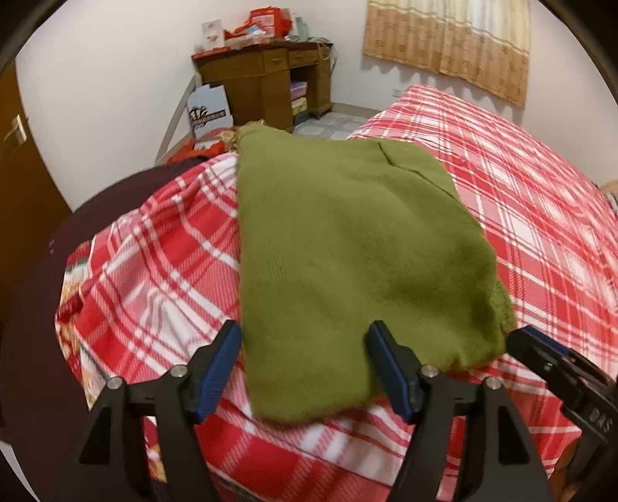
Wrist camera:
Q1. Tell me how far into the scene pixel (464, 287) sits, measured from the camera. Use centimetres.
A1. 14.6

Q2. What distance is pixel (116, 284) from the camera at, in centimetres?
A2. 18.8

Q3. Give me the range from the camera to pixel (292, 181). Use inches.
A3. 6.0

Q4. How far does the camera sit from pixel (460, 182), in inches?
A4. 10.8

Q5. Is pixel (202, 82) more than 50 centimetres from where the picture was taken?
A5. Yes

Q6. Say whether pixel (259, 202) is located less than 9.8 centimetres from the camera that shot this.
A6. No

